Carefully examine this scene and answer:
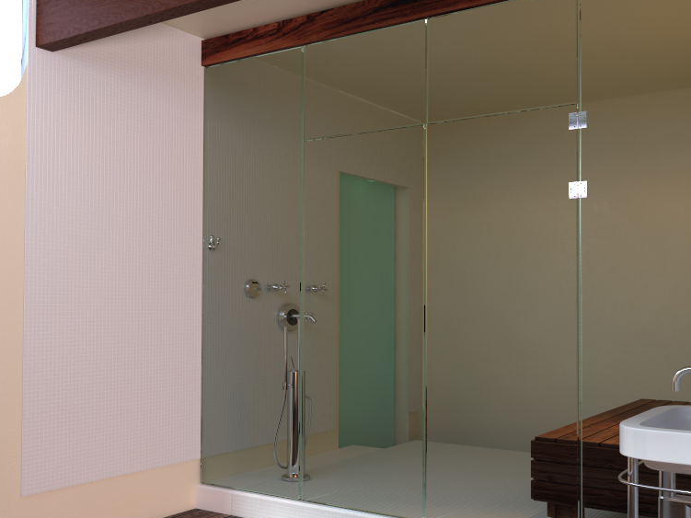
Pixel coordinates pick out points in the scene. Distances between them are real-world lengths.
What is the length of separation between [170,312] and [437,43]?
186 cm

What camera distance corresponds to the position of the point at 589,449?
10.4 ft

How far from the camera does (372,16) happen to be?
3847 millimetres

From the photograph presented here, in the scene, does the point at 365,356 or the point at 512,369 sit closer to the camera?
the point at 512,369

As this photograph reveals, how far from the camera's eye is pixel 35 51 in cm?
360

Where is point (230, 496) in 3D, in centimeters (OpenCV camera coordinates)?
(-59, 123, 417)

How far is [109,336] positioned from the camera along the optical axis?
384cm

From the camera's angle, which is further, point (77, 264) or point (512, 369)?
point (77, 264)

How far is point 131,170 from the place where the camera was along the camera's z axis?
3.99 m

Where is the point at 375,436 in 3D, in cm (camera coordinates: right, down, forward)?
(14, 81, 371)

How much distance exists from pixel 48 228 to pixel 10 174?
11.0 inches

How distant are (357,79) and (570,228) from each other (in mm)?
1283

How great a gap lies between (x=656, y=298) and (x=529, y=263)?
518mm

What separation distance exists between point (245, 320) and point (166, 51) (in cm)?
145

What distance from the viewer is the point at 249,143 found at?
13.9ft

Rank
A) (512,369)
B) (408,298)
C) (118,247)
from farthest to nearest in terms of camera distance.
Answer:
(118,247), (408,298), (512,369)

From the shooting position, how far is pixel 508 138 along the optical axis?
3.42 meters

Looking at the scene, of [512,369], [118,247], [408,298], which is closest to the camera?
[512,369]

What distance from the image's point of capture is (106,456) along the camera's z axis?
3.81 metres

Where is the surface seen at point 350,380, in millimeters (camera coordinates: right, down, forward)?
(22, 569, 3798)

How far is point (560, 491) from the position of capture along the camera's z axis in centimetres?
322

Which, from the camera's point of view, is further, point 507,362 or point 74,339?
point 74,339

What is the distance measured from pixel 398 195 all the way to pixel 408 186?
0.06m
